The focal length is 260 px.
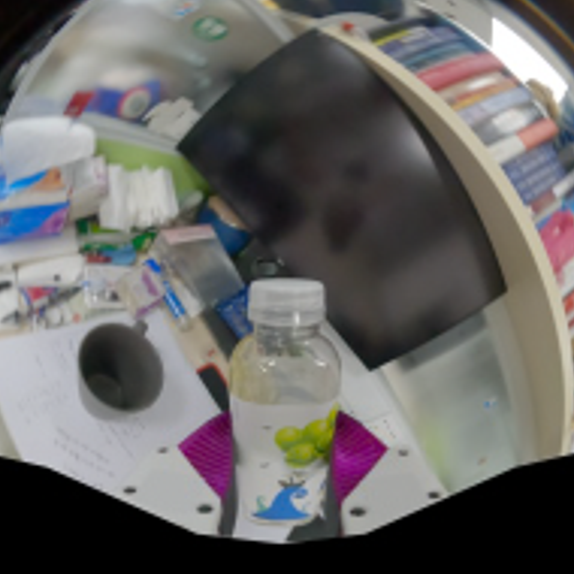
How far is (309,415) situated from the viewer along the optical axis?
0.096 metres

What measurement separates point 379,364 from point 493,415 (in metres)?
0.370

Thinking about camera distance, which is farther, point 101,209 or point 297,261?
point 297,261

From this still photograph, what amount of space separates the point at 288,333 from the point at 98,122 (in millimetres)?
389

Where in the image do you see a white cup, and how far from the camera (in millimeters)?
[116, 370], 243 millimeters

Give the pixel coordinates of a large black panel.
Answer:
(321,164)

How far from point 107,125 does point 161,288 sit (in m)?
0.273

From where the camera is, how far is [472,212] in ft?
1.053

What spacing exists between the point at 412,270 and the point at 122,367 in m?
0.423

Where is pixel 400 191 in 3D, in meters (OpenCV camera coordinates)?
(0.166, -0.142, 0.345)

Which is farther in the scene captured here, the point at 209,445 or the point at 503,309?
the point at 503,309

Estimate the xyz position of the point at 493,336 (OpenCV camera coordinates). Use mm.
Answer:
(442, 97, 423)

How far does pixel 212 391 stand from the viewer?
0.368 meters

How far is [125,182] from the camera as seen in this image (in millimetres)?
324

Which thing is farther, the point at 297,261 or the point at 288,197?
the point at 297,261

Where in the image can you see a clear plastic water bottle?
(285, 376)

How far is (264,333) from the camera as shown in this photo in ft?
0.336

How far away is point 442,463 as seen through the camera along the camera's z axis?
1.606 feet

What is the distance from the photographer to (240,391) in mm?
101

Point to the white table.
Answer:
[49,391]

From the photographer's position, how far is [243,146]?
371mm
